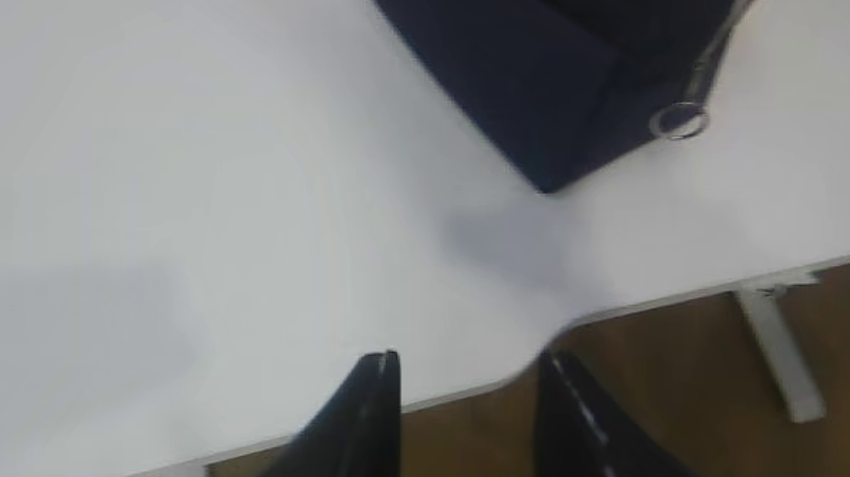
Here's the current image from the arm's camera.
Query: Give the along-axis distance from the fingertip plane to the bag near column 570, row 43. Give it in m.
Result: 0.249 metres
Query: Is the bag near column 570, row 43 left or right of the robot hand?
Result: Right
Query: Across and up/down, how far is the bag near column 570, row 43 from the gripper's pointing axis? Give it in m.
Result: 0.052 metres to the right, then 0.030 metres up
